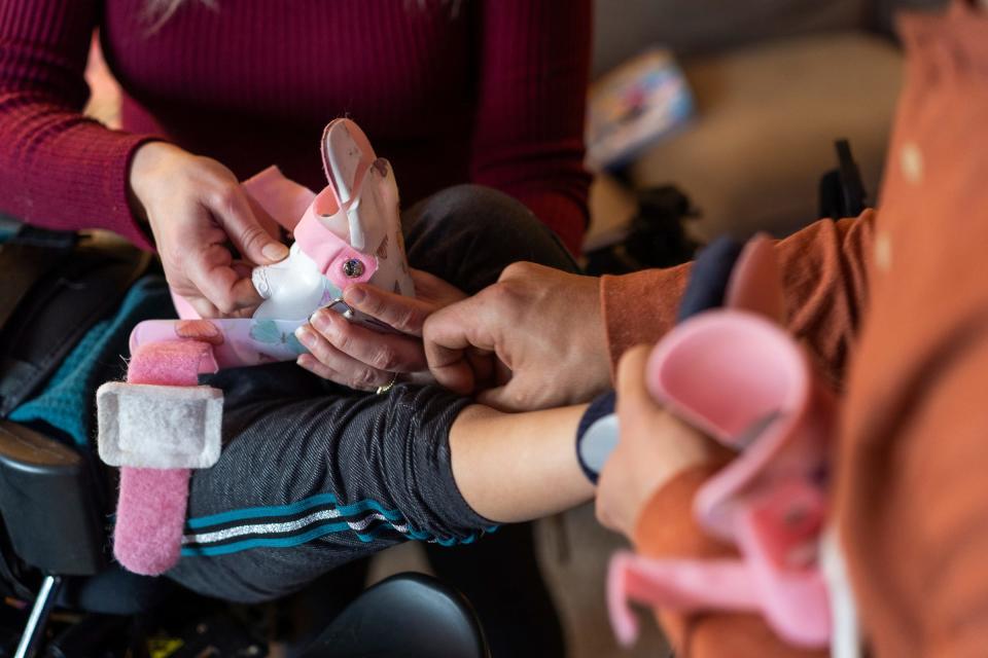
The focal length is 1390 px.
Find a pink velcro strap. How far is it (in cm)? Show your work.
Location: (156, 485)
Edge pixels: (144, 574), (189, 327)
Span in pixels = sqrt((189 - 144)^2 + (574 - 327)^2) = 251 px
True span ≈ 14.0 cm
Distance from the camera = focal length * true span / span in pixels = 1390 * 14.0 / 251 = 77.5 cm
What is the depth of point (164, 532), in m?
0.782
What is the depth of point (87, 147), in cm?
87.1
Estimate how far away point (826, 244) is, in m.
0.737
